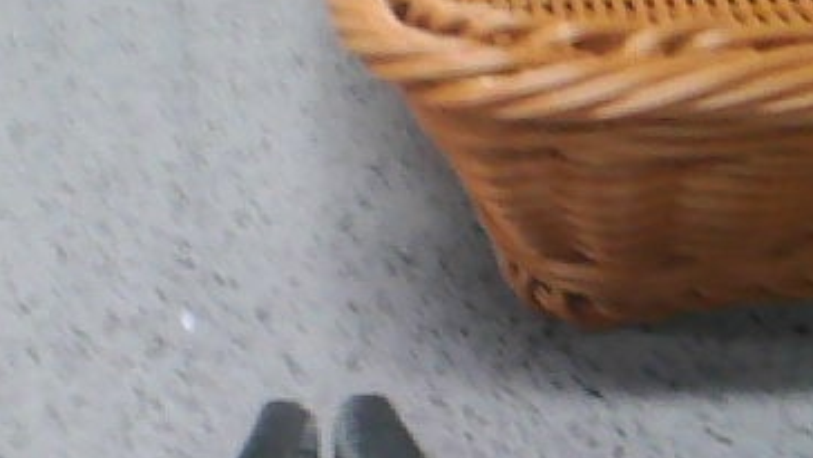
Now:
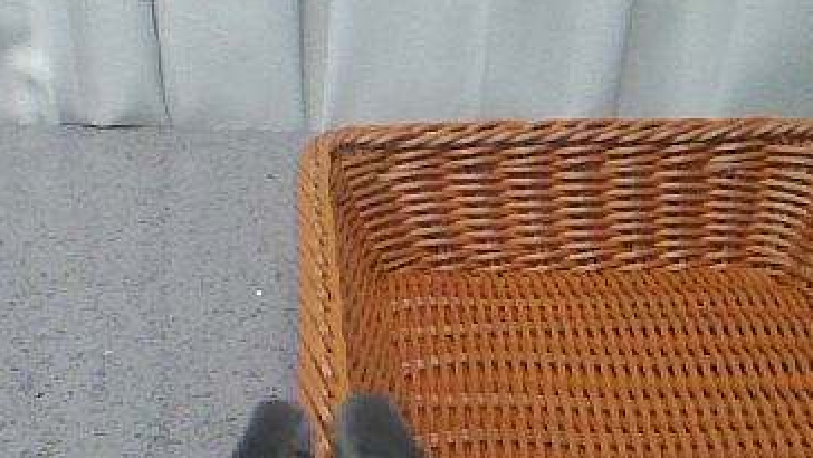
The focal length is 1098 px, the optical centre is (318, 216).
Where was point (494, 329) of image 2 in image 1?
out of view
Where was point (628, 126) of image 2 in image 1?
out of view
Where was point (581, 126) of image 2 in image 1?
out of view
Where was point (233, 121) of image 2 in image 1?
out of view
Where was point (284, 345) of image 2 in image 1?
out of view
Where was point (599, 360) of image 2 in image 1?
out of view
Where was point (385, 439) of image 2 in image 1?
on the gripper
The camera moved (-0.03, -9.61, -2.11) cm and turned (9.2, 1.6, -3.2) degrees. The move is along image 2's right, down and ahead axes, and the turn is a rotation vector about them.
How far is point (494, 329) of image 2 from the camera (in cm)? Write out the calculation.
Same point in image 1: out of view, so can't triangulate
Estimated depth ≈ 42.0 cm
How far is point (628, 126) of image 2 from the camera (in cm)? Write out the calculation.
Same point in image 1: out of view, so can't triangulate
Estimated depth ≈ 46.7 cm
